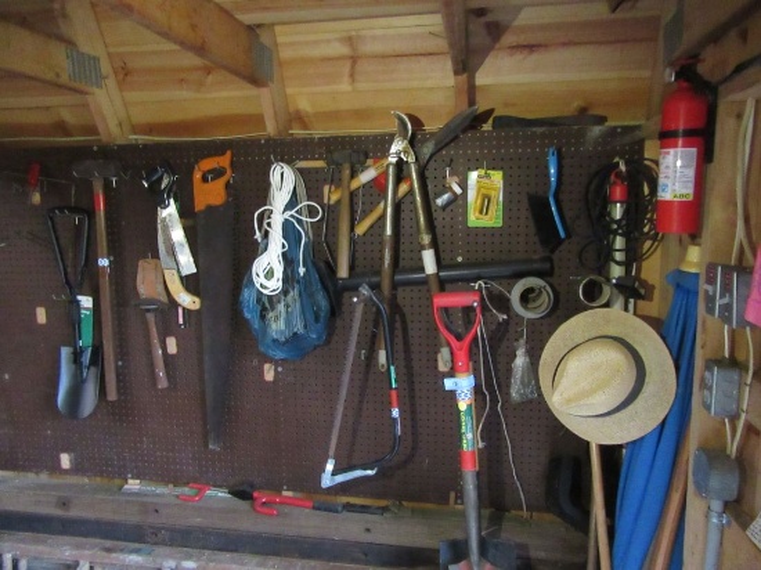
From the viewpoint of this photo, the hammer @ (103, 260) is 185 centimeters away.
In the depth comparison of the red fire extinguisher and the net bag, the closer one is the red fire extinguisher.
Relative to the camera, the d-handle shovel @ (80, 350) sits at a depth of 191 centimeters.
